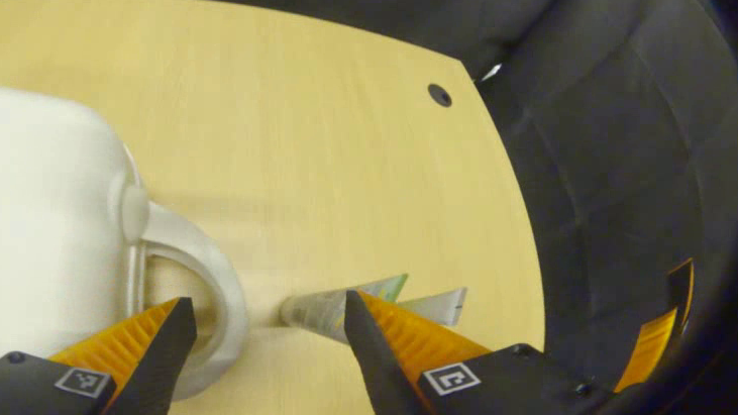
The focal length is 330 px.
**Is the camera closer to the point at 401,132 than to the point at 293,233? Answer yes or no.**
no

**Which one is more distant from the lens: the point at 269,291 or the point at 288,177?**
the point at 288,177

**What distance separates the point at 329,160 from the camera? Use centimetres. A rough figure will do.**
about 38 centimeters

**Depth reading at the point at 321,129? Use centimetres. A rough figure will do.**
about 39 centimeters

